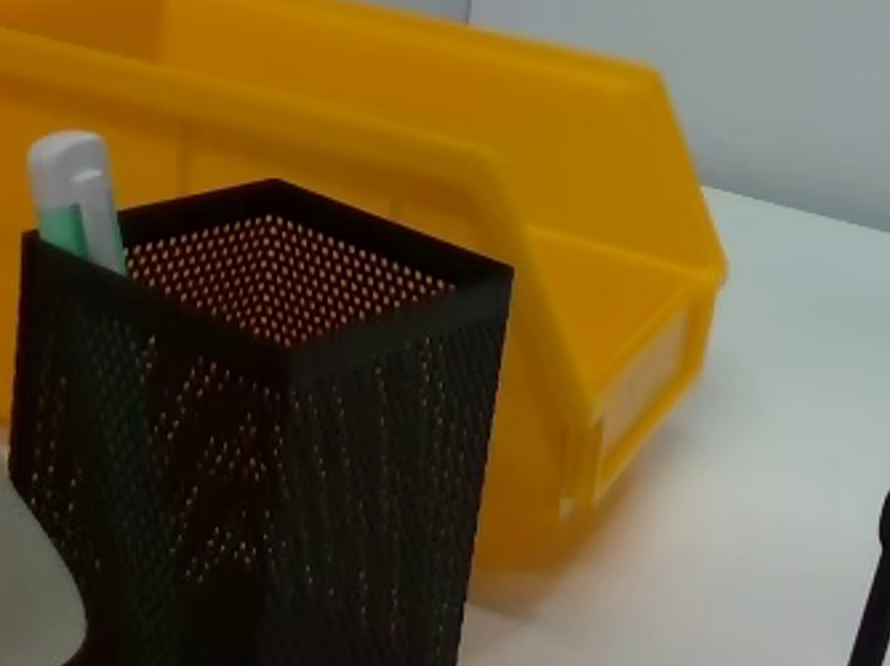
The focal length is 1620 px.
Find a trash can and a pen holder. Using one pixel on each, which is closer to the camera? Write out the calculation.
Trash can: at (313, 145), depth ≈ 40.4 cm
Pen holder: at (259, 531), depth ≈ 29.7 cm
Depths: 29.7 < 40.4
Closer: pen holder
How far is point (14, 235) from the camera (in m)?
0.45
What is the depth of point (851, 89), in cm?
84.1
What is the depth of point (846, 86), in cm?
84.1
